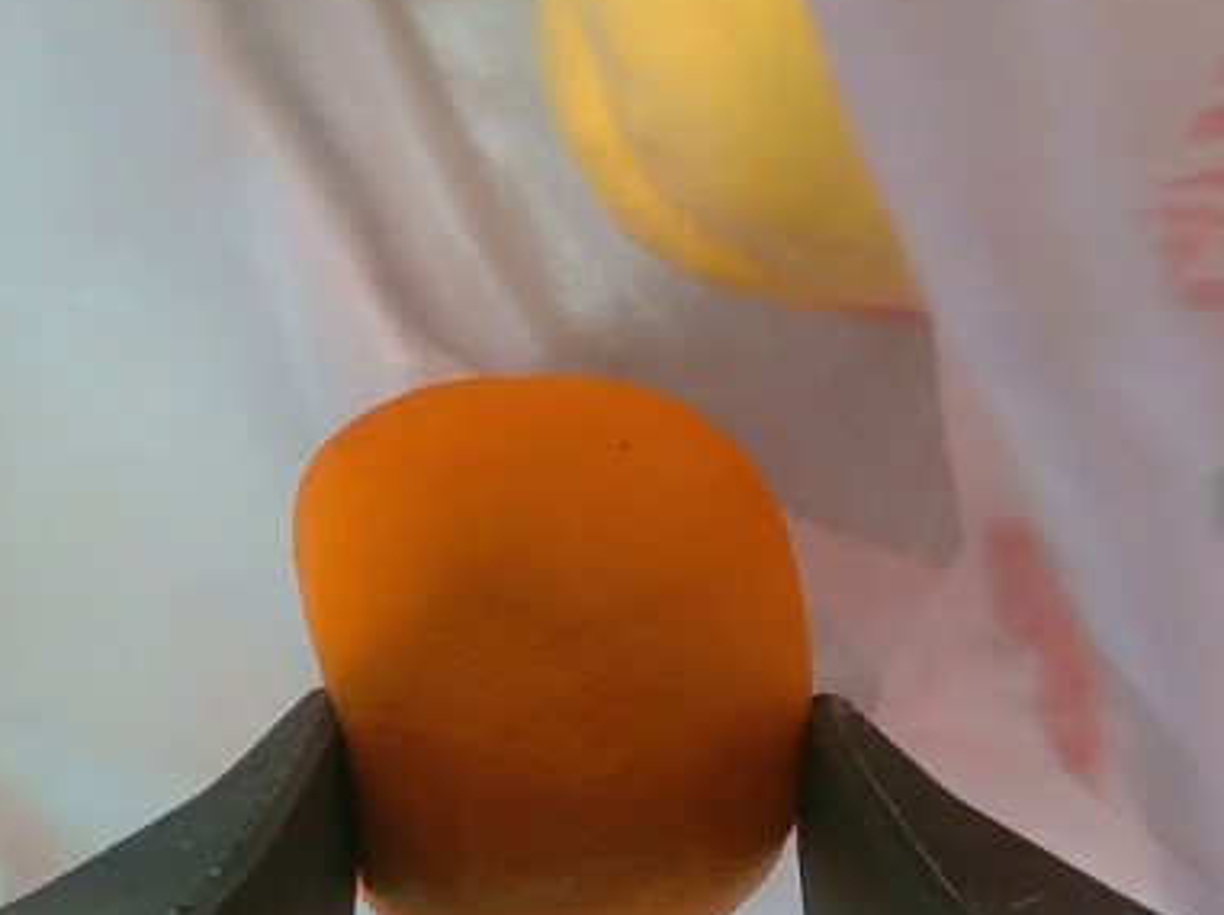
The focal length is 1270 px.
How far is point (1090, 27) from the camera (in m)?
0.17
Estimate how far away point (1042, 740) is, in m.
0.20
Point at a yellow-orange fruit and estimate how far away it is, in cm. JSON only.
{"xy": [550, 566], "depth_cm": 12.8}
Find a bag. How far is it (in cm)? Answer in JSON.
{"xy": [27, 158], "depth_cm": 21.6}
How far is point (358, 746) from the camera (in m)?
0.13
